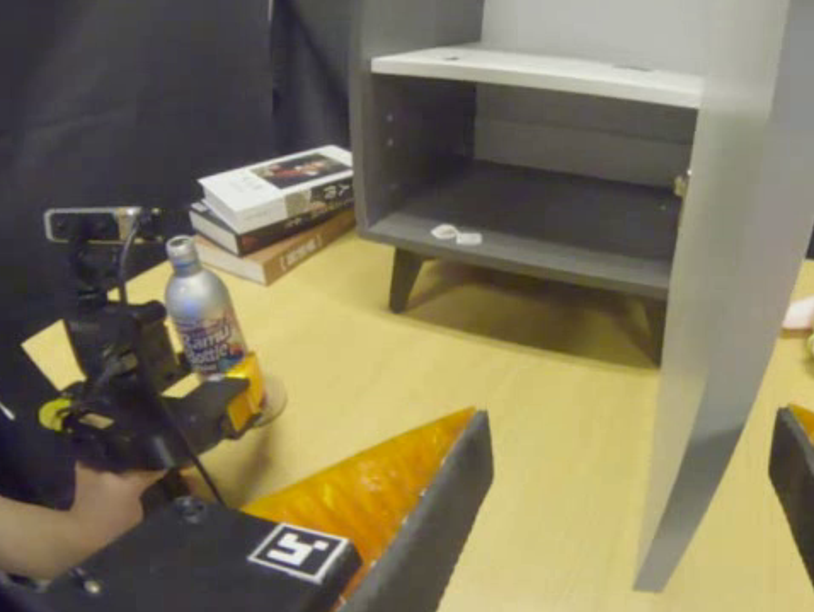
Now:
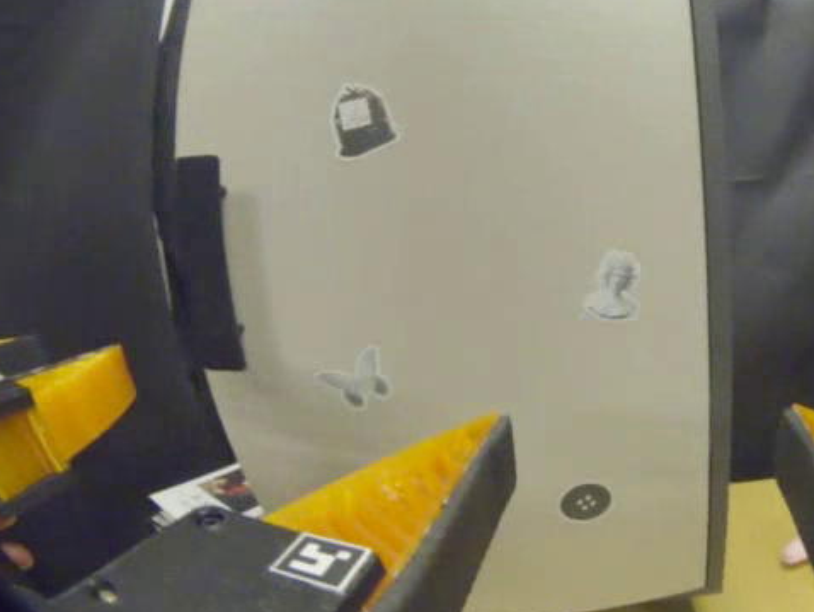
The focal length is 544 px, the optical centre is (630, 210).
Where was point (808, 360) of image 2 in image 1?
out of view
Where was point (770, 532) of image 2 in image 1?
hidden
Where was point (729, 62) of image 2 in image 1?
out of view
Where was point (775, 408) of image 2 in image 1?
out of view
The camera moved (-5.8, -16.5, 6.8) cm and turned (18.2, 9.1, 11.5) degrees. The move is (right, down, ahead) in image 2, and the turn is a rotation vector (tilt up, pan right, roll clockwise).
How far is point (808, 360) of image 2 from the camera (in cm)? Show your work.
Match in image 1: out of view, so can't triangulate
Estimated depth ≈ 80.5 cm
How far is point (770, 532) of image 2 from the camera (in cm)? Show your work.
Match in image 1: hidden, so can't triangulate
Estimated depth ≈ 62.3 cm
